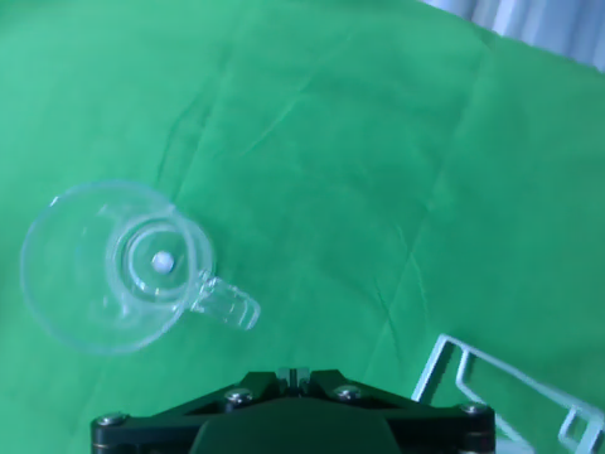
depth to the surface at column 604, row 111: 0.430 metres
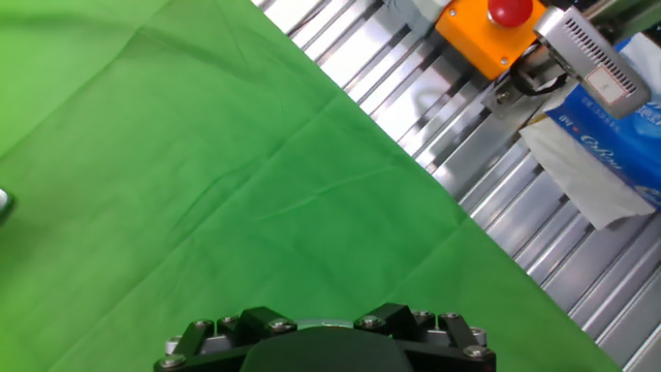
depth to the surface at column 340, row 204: 0.463 metres
